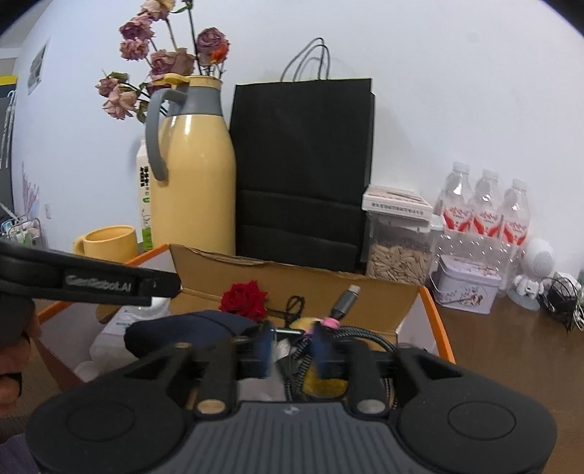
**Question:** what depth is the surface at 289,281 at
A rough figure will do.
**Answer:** approx. 12 inches

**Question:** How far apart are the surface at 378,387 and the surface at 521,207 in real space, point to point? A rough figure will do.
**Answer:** approx. 20 inches

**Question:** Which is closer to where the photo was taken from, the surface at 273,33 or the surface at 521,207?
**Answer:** the surface at 521,207

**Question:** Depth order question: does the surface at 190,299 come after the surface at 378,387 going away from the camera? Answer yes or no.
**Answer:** yes

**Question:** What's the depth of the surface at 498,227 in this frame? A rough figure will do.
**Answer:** approx. 15 inches

